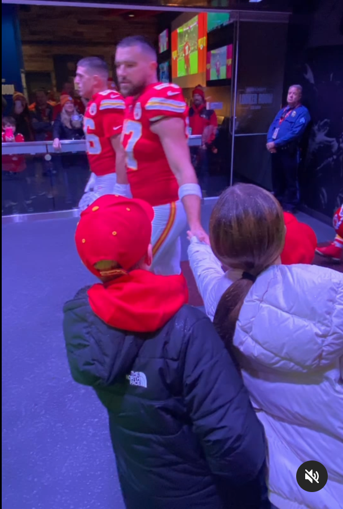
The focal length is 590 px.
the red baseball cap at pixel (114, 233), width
The red baseball cap at pixel (114, 233): about 0.19 metres.
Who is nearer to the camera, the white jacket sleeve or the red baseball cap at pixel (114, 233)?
The nearer one is the red baseball cap.
